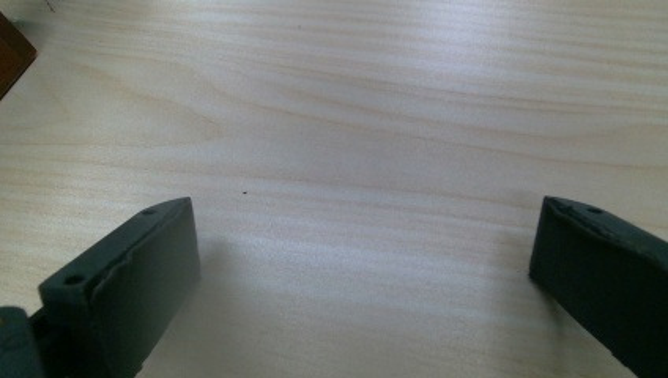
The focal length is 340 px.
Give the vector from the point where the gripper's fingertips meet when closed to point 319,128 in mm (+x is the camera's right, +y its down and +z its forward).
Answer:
(-14, -27, 6)

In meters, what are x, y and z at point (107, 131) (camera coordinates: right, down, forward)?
(-0.078, -0.020, 0.118)

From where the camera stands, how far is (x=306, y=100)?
124 mm

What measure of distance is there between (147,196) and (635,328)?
4.86 inches

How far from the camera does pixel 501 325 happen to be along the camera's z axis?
0.090 meters

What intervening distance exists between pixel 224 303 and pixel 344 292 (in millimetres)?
33

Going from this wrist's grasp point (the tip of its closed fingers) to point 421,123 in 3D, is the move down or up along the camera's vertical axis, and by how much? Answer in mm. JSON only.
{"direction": "up", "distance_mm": 29}

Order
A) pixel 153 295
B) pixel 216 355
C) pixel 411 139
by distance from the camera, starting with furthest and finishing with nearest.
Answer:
pixel 411 139
pixel 216 355
pixel 153 295

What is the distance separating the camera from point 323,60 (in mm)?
133

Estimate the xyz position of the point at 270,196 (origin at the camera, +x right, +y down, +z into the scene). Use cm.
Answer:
(-2.0, 0.2, 10.7)

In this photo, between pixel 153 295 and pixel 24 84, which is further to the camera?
pixel 24 84

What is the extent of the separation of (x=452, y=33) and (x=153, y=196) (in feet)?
0.422

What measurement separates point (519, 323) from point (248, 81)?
0.118 metres

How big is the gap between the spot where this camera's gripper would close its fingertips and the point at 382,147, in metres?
0.022

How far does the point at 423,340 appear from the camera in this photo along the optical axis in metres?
0.088

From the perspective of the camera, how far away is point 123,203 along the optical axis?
0.347 feet

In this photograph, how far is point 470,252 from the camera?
0.323 feet

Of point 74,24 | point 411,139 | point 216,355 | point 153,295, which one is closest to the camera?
point 153,295

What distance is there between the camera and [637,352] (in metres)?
0.061

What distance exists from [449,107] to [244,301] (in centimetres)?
9.4

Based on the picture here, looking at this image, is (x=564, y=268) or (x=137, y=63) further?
(x=137, y=63)

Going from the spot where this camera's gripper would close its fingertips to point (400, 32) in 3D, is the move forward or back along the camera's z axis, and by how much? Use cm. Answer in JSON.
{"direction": "forward", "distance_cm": 2.8}

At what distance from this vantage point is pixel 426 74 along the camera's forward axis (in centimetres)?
13.0

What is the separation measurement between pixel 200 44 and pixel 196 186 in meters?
0.065

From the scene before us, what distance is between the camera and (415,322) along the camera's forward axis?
9.0 cm

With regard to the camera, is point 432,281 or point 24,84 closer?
point 432,281

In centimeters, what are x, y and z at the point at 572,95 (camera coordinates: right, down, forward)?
(8.8, -3.4, 12.5)
